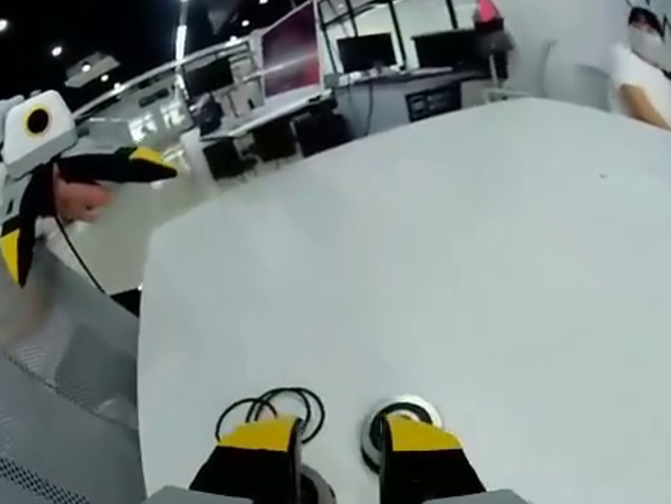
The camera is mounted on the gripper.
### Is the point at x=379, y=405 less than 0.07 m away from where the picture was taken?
no

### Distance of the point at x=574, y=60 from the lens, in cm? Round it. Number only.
110

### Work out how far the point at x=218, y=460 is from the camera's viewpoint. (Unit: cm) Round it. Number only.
7

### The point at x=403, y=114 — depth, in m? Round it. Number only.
1.87

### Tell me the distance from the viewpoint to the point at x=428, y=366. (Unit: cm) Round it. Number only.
18

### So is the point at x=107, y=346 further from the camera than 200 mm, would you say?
yes

